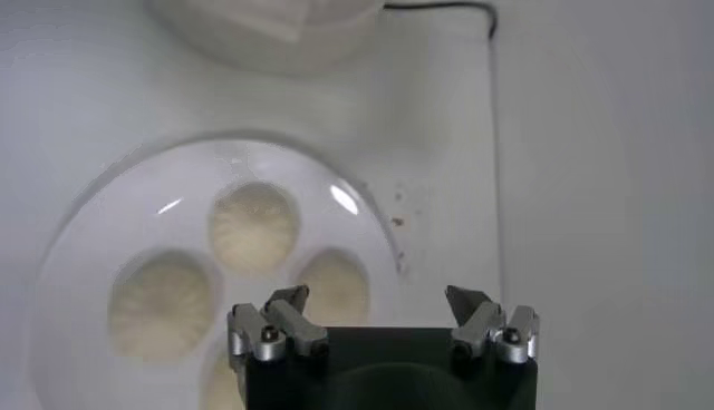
Jaw opening for the baozi?
Maybe 86 millimetres.
Say the depth of the baozi.
I'd estimate 364 millimetres.
